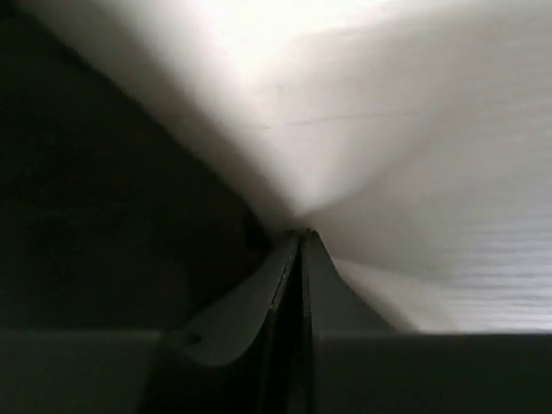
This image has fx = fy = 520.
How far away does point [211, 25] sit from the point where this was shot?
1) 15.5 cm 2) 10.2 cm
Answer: 2
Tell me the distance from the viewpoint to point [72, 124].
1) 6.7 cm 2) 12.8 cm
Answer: 2
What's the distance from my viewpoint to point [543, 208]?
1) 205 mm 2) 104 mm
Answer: 2
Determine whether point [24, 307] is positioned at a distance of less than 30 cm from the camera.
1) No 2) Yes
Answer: 2
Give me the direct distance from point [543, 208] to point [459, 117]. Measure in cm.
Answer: 2.9 cm
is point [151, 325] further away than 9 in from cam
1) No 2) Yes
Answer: 1
